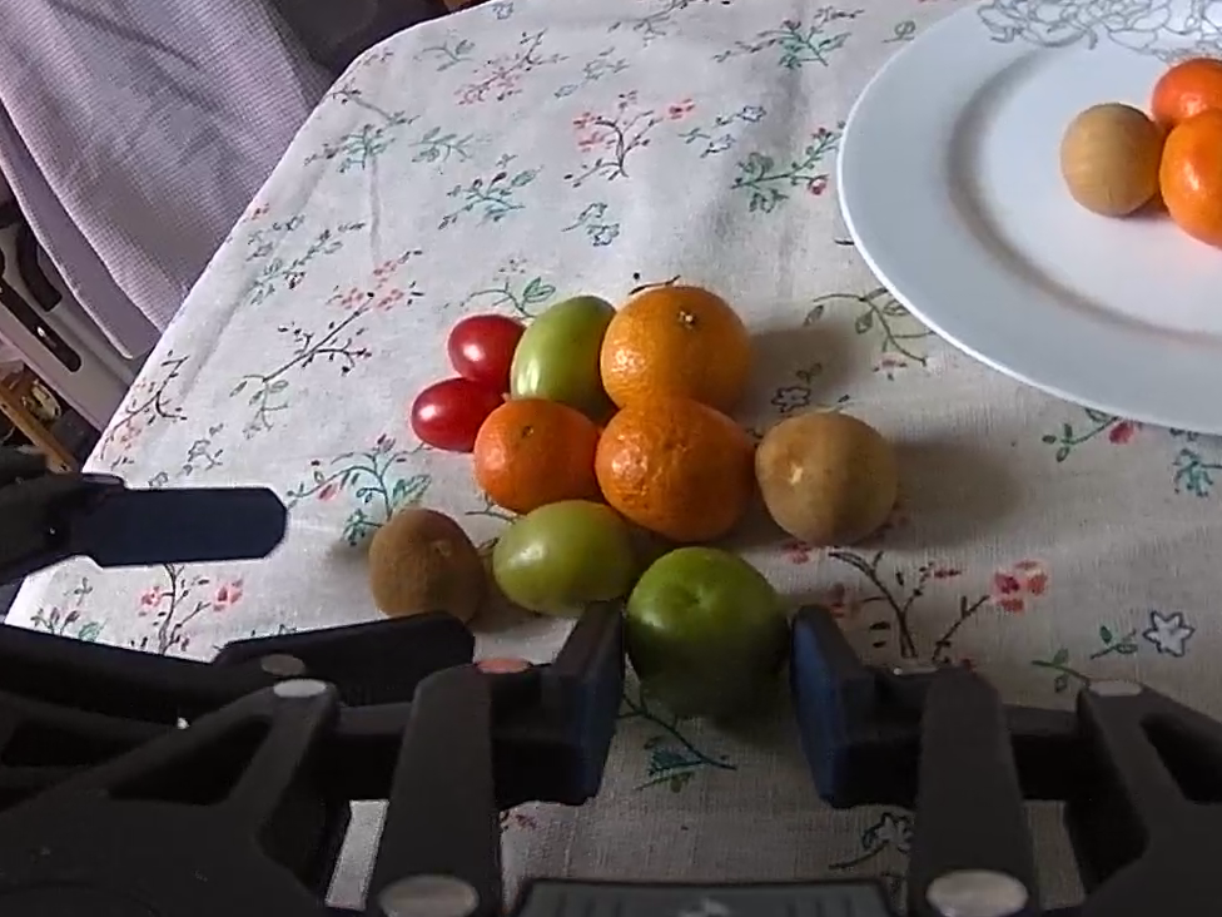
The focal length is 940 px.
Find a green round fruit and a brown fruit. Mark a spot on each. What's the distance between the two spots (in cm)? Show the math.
Green round fruit: at (564, 556), depth: about 18.6 cm
Brown fruit: at (821, 465), depth: about 17.3 cm
Gap in the image plane: about 5.4 cm
Depth gap = 18.6 - 17.3 = 1.3 cm
Total distance = sqrt(gap in the image plane^2 + depth gap^2) = sqrt(5.4^2 + 1.3^2) = 5.6 cm
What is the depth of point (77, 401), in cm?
76.4
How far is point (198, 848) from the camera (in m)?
0.056
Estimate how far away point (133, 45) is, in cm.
51.6
